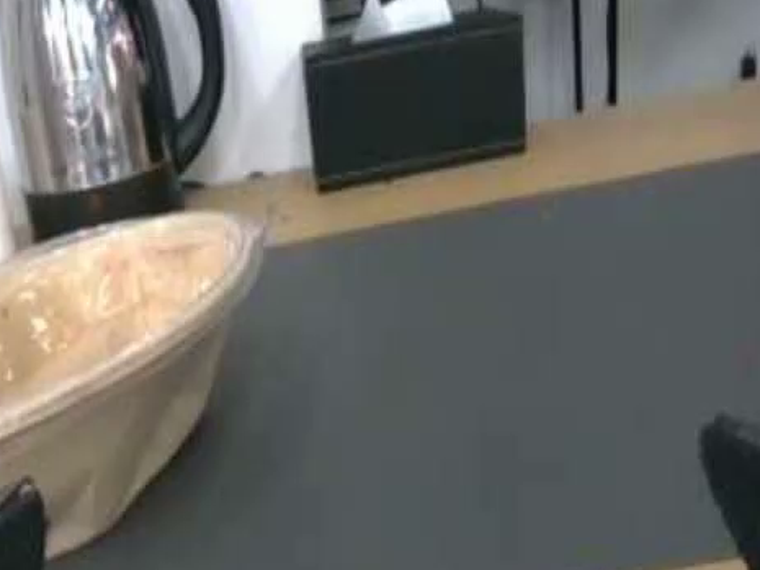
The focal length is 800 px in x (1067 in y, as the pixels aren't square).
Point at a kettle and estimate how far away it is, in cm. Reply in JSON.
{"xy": [103, 146], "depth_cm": 71.1}
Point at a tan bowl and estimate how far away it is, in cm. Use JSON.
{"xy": [43, 330], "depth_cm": 40.1}
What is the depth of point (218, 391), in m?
0.422
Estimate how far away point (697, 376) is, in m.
0.347
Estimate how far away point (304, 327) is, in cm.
47.5
